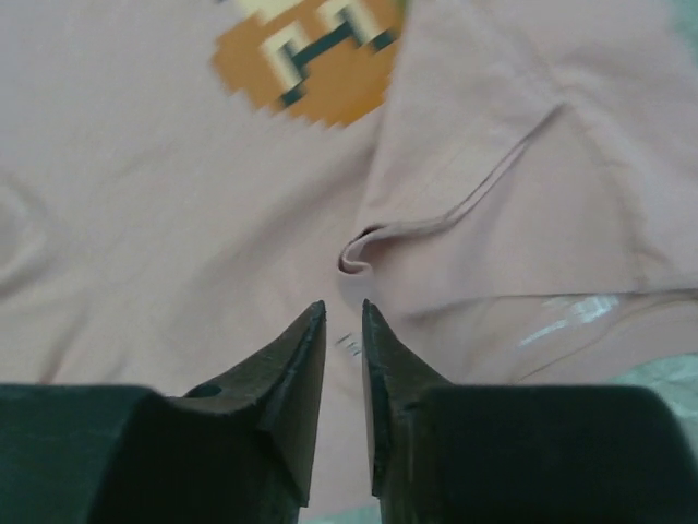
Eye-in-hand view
A string stretched from the surface at (x=232, y=176) to the surface at (x=449, y=159) would measure 114 mm.
Looking through the camera, the surface at (x=449, y=159) is about 225 mm away.
The distance from the camera to the surface at (x=500, y=292) is 231 mm.
